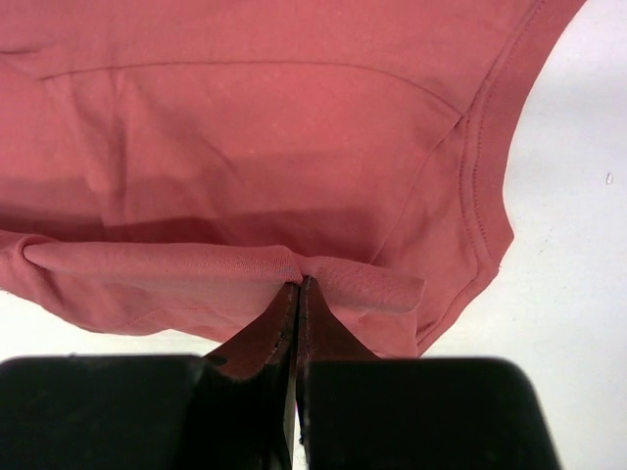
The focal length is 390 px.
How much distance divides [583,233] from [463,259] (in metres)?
0.08

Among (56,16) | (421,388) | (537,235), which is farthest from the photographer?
(537,235)

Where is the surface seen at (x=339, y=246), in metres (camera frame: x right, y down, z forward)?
(0.014, 0.005, 0.232)

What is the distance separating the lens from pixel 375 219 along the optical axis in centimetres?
23.1

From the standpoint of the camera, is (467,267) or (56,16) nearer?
(56,16)

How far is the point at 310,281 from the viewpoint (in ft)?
0.46

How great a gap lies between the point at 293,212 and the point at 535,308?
175mm

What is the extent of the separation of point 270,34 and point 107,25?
81mm

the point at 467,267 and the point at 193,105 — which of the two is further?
the point at 467,267

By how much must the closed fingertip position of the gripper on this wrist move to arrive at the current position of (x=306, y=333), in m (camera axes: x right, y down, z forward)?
(0.003, 0.003, -0.057)

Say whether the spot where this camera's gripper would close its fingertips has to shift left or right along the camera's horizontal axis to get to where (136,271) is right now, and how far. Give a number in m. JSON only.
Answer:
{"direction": "left", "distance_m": 0.080}

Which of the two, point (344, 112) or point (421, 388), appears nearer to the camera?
point (421, 388)

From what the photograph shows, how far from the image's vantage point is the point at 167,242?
228mm

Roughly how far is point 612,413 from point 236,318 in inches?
11.45

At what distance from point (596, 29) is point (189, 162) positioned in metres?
0.23

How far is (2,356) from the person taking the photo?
0.831ft

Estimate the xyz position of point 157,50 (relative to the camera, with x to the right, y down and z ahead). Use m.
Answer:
(-0.080, -0.095, 0.195)

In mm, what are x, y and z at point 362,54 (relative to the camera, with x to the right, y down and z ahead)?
(25, -95, 199)

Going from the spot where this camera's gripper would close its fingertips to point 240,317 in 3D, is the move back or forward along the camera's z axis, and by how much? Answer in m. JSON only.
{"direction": "forward", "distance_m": 0.068}

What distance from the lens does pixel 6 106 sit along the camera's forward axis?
0.20 meters

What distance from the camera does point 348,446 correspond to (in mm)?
30

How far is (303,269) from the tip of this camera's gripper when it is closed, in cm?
1.7

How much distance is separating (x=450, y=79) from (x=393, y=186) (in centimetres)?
6.4

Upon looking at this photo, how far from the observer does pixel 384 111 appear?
0.21 m

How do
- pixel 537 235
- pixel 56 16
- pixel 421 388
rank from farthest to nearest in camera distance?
pixel 537 235
pixel 56 16
pixel 421 388

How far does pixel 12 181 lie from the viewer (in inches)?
8.33

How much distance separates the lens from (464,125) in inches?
8.47
